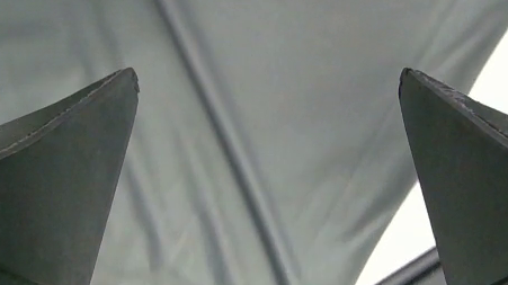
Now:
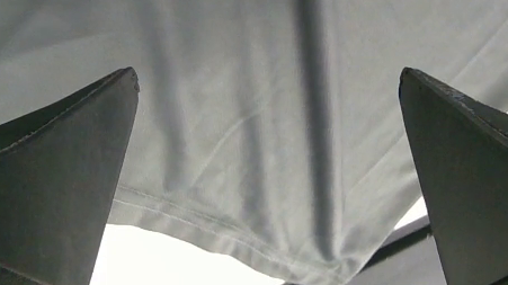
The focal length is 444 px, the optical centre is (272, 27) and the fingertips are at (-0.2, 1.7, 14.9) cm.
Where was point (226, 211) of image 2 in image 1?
out of view
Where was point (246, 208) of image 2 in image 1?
[217, 282]
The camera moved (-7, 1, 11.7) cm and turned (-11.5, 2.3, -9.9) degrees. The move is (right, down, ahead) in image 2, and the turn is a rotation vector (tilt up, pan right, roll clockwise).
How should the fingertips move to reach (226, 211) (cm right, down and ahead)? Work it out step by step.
Same point in image 1: out of view, so can't triangulate
Estimated depth ≈ 25.0 cm
Right of the camera = (x - centre x) * depth / focal length = (226 - 272) * 25.0 / 444 = -2.6 cm
Down from the camera = (y - centre y) * depth / focal length = (211 - 27) * 25.0 / 444 = 10.4 cm
From the fingertips = (right, down, depth) - fingertips = (-2.6, 10.4, 25.0) - (-0.2, 1.7, 14.9) = (-2.4, 8.7, 10.1) cm
Between the fingers? no
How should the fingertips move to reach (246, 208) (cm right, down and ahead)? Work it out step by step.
Same point in image 1: (217, 282)
Lens distortion: small
Corrected for the turn = (217, 282) rotated by (11.5, -2.3, 9.9) degrees = (172, 163)
Parallax in x = 172 - 246 = -74 px
Pixels from centre = 172 - 272 = -100 px
Depth = (focal length * move right - pixels from centre * move ahead) / parallax = (444 * (-7) - (-100) * 11.7) / (-74) = (-3108 - (-1170)) / (-74) = -1938 / (-74) = 26.2 cm
Right of the camera = (x - centre x) * depth / focal length = (246 - 272) * 26.2 / 444 = -1.5 cm
Down from the camera = (y - centre y) * depth / focal length = (208 - 27) * 26.2 / 444 = 10.7 cm
From the fingertips = (right, down, depth) - fingertips = (-1.5, 10.7, 26.2) - (-0.2, 1.7, 14.9) = (-1.3, 9.0, 11.3) cm
Between the fingers? no
